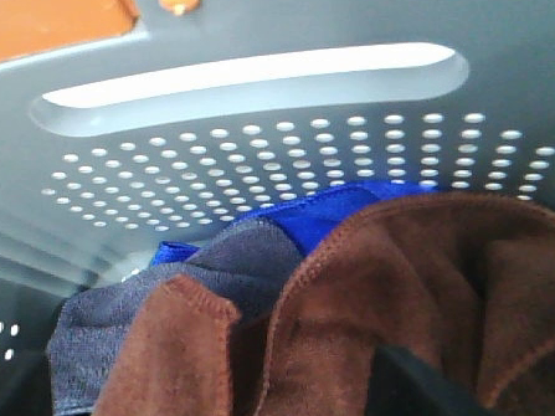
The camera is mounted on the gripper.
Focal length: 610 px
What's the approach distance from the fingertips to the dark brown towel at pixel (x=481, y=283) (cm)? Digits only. 7.7
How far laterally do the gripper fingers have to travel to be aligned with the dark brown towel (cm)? 8.9 right
